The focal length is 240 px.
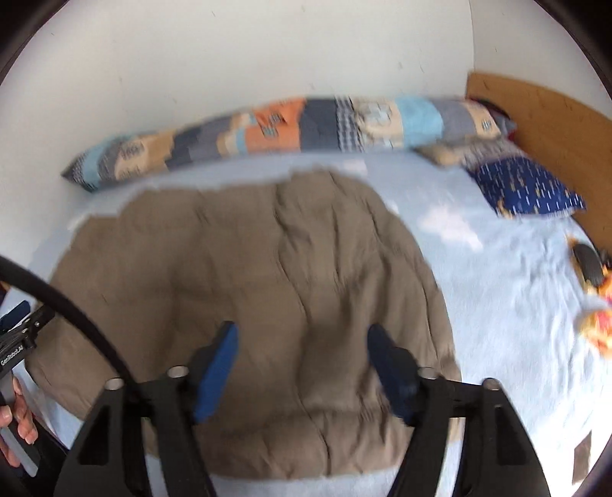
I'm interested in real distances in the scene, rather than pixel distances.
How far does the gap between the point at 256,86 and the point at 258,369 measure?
1.190 m

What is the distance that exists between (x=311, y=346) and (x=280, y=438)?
6.2 centimetres

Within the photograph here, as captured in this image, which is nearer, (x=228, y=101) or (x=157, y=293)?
(x=157, y=293)

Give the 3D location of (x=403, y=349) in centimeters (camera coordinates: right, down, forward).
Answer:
(4.1, 3.5, 8.4)

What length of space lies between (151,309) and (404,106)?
0.759m

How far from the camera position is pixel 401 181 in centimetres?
48.5

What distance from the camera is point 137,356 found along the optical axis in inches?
5.09

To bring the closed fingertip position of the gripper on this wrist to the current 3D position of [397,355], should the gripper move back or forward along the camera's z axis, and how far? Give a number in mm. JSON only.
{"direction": "back", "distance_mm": 49}

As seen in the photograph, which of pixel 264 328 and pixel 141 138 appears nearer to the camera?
pixel 264 328

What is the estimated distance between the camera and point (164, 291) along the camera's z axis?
0.163 m

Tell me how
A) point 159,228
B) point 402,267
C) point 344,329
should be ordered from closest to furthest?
point 344,329
point 402,267
point 159,228

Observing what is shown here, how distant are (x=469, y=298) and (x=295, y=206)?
23.9 cm

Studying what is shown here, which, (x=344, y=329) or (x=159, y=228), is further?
(x=159, y=228)

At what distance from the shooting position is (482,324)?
0.683ft

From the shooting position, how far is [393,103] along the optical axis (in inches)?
21.81

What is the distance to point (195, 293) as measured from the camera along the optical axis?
160mm

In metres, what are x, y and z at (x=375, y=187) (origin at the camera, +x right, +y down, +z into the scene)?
(0.156, -0.159, 0.466)

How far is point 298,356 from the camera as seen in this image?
5.49 inches

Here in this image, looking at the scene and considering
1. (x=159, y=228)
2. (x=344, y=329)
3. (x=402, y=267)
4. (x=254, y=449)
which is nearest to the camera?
(x=254, y=449)

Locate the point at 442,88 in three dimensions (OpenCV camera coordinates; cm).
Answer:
(71.6, -88.7, 78.5)

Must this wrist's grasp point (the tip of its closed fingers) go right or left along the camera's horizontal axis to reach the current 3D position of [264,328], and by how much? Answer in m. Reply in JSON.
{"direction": "left", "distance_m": 0.025}

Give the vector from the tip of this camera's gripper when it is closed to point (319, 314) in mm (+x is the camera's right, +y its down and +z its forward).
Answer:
(10, -1, 27)

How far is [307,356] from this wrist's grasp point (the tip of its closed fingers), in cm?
2.3

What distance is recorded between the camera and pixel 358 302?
15.5cm

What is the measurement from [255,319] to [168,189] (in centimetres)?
22.2

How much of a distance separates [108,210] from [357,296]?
78.2cm

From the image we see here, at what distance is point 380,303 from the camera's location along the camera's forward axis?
14.9 cm
